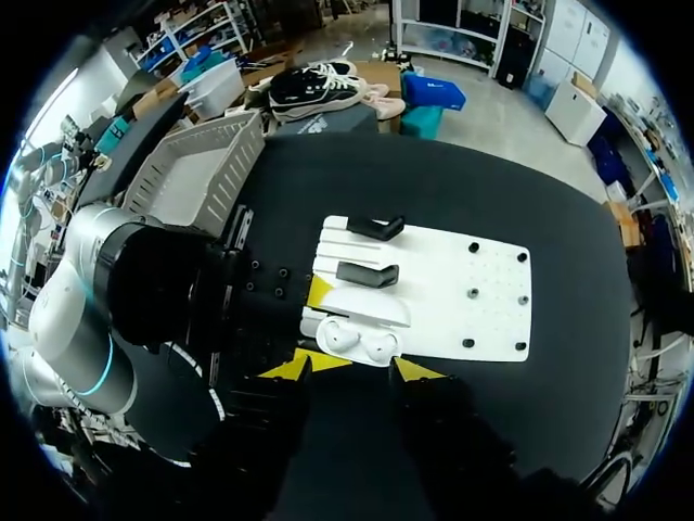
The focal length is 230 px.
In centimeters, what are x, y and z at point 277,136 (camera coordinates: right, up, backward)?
(-15.2, 27.7, -38.7)

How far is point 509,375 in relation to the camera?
0.224 meters

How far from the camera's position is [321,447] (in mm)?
226

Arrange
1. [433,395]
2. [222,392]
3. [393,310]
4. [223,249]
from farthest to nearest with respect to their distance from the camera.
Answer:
[222,392], [223,249], [393,310], [433,395]

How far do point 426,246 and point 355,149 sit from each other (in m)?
0.210

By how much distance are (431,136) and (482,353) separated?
1270 millimetres

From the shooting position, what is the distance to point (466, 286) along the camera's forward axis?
0.257m

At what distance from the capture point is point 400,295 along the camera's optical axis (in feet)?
0.865

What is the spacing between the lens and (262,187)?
0.347 metres

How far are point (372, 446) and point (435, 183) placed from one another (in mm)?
374

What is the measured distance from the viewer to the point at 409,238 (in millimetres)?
283

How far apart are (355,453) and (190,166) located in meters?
0.647

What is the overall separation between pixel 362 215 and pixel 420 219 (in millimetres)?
79

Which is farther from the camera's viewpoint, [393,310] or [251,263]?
[251,263]

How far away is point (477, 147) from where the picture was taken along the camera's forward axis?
4.040 ft

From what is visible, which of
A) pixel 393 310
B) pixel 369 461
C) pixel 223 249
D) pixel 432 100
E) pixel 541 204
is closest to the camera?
pixel 393 310

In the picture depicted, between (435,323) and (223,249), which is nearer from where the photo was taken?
(223,249)

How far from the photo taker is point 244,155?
13.03 inches

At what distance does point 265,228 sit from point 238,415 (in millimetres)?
296

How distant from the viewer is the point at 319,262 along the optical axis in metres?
0.287

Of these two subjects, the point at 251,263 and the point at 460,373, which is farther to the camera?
the point at 460,373

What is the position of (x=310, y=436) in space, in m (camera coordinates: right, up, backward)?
(-0.052, -0.207, -0.231)

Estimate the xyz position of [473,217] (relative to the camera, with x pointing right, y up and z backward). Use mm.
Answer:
(175, 79, -290)
